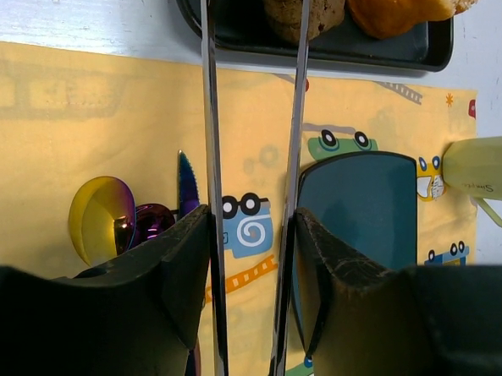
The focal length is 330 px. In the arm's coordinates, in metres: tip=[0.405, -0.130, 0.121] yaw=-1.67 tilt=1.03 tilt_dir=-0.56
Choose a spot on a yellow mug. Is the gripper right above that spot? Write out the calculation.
Yellow mug: at (497, 168)
Spot straight below the gripper: (170, 199)
Error right in the picture ~ 0.352 m
Error up in the picture ~ 0.024 m
Picture right, in the arm's axes = (cos(yaw), sin(yaw)) = (cos(-1.67), sin(-1.67)) = (-0.099, -0.995)
Picture up, in the arm's axes = (-sin(yaw), cos(yaw)) = (0.995, -0.099)
Move = error right * picture right + error up * picture up = 0.352 * (-0.099, -0.995) + 0.024 * (0.995, -0.099) = (-0.011, -0.353) m
Target = tip + move = (0.405, -0.130) + (-0.011, -0.353) = (0.394, -0.483) m
Length of the move = sqrt((-0.011)**2 + (-0.353)**2) = 0.353 m
Lined up (within 0.02 m)? 0.353 >= 0.02, so no
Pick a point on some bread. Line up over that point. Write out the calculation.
Bread: at (388, 2)
Spot straight below the gripper: (170, 199)
Error right in the picture ~ 0.179 m
Error up in the picture ~ 0.173 m
Picture right, in the arm's axes = (cos(yaw), sin(yaw)) = (cos(-1.67), sin(-1.67)) = (-0.099, -0.995)
Picture up, in the arm's axes = (-sin(yaw), cos(yaw)) = (0.995, -0.099)
Move = error right * picture right + error up * picture up = 0.179 * (-0.099, -0.995) + 0.173 * (0.995, -0.099) = (0.154, -0.195) m
Target = tip + move = (0.405, -0.130) + (0.154, -0.195) = (0.559, -0.325) m
Length of the move = sqrt(0.154**2 + (-0.195)**2) = 0.248 m
Lined up to begin with (within 0.02 m)? 0.248 >= 0.02, so no
